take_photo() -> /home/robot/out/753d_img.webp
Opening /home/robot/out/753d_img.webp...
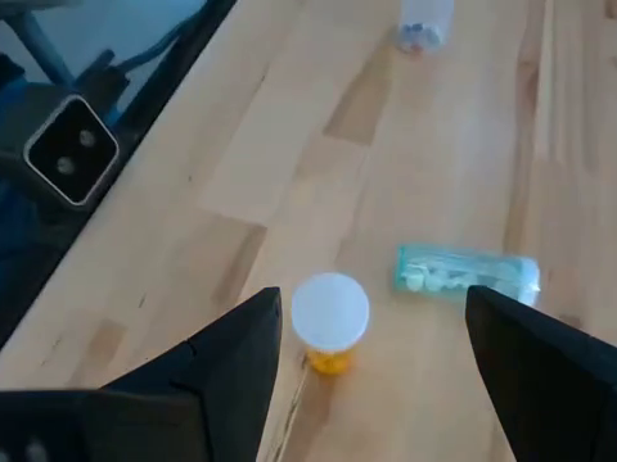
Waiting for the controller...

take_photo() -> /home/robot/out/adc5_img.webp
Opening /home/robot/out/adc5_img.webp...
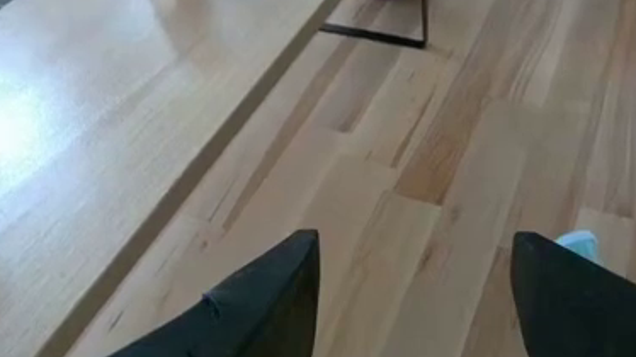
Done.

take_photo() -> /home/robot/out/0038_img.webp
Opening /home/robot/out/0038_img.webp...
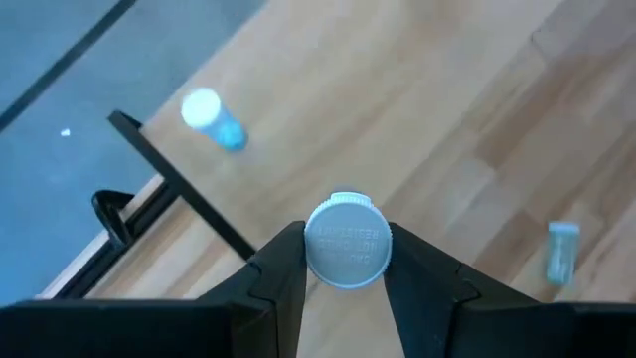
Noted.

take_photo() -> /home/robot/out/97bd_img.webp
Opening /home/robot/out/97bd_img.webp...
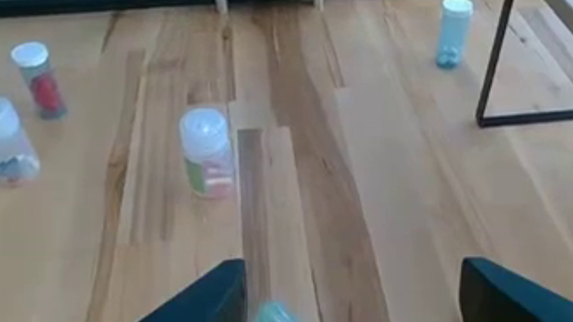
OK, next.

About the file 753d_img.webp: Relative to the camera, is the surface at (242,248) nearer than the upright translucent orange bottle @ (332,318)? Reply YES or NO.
NO
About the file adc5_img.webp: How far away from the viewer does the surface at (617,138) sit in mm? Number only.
388
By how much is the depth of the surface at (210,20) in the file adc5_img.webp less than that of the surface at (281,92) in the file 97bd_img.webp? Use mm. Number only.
198
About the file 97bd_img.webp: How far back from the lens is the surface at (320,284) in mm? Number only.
357
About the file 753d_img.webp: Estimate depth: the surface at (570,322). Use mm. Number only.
189
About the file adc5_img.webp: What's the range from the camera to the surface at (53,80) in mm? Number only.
296
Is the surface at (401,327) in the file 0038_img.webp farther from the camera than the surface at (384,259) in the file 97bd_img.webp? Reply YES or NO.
NO
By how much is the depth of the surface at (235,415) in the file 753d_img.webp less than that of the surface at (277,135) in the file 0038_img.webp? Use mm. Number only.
189
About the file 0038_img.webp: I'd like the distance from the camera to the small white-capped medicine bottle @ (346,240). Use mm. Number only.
95
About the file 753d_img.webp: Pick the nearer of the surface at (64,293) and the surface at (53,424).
surface at (53,424)
